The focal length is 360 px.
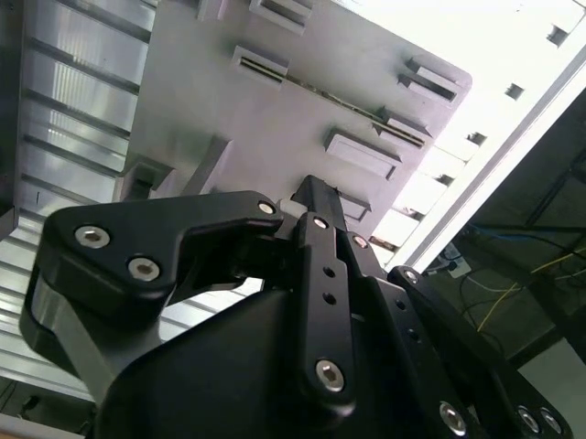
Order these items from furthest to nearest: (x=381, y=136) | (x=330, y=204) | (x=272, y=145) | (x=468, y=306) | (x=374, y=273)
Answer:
(x=468, y=306) > (x=272, y=145) > (x=381, y=136) > (x=330, y=204) > (x=374, y=273)

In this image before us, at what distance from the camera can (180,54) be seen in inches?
9.92

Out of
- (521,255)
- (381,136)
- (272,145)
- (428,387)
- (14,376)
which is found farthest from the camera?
(521,255)

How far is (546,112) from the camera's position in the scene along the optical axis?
266 mm

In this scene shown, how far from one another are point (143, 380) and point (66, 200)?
327 millimetres

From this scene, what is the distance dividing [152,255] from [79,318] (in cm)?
1.8

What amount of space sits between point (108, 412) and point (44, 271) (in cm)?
3.4

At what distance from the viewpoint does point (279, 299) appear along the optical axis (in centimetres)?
9.0

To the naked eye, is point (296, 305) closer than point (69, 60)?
Yes

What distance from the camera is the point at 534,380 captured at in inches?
63.73

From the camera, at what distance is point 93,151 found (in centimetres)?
30.0

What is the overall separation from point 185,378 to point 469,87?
0.268 m

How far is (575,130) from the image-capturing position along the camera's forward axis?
41.54 inches

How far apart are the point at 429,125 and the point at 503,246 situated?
122.4cm

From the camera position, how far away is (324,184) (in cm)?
16.5

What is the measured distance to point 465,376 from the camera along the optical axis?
0.318 feet

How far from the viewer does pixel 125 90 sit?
0.272 meters

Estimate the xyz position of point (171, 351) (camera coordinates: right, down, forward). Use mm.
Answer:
(-21, 24, 64)

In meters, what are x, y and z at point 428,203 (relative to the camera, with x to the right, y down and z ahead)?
(0.118, -0.011, 0.314)

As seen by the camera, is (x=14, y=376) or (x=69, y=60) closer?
(x=69, y=60)

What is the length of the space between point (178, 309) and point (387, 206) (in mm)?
250

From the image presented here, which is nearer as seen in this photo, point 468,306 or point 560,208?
point 560,208

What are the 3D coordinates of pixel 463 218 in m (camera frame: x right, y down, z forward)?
(0.152, 0.001, 0.319)
